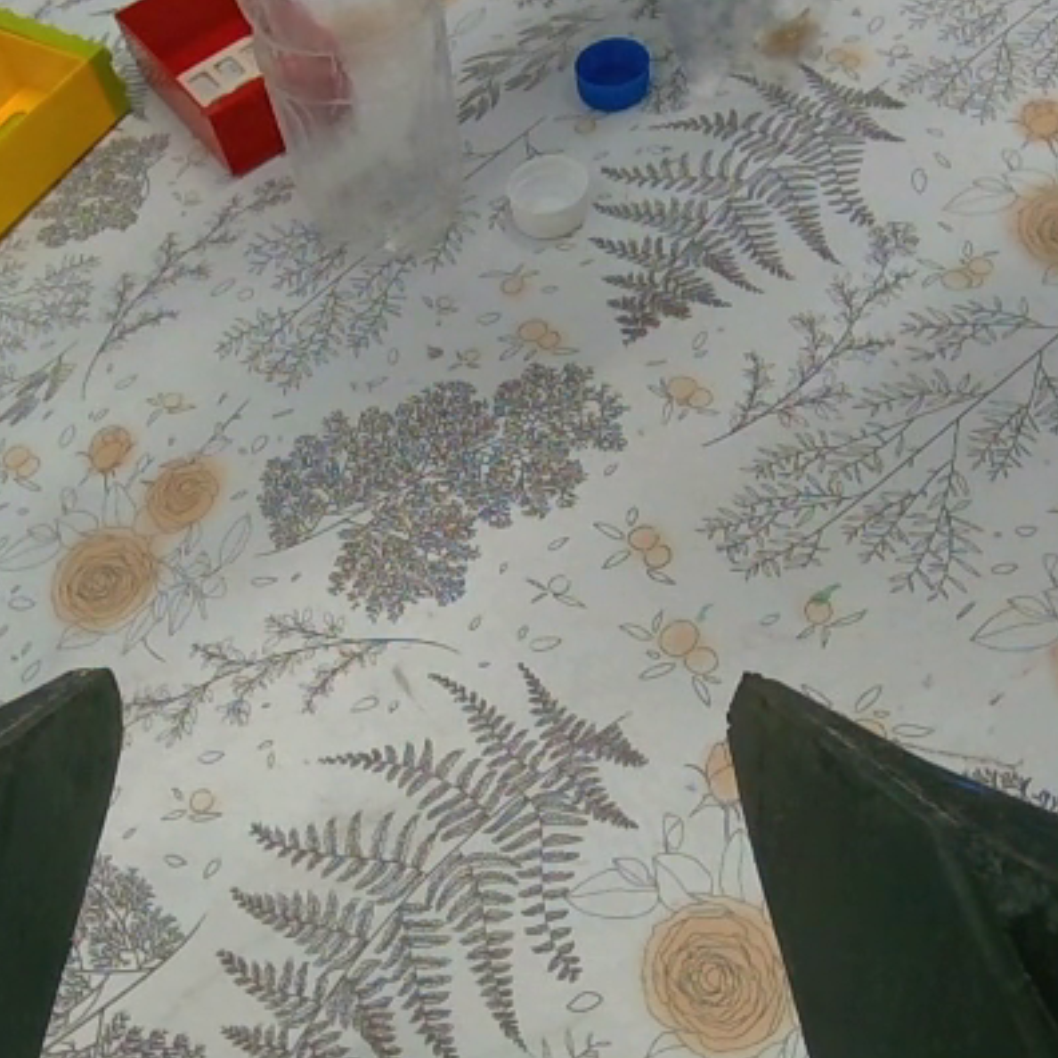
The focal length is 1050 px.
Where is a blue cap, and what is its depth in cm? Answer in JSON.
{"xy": [613, 70], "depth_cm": 43.1}
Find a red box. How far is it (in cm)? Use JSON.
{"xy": [185, 22], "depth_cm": 48.8}
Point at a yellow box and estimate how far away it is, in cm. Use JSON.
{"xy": [14, 150], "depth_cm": 44.5}
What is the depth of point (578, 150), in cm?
42.6
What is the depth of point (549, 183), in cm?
40.5
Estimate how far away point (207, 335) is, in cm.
41.4
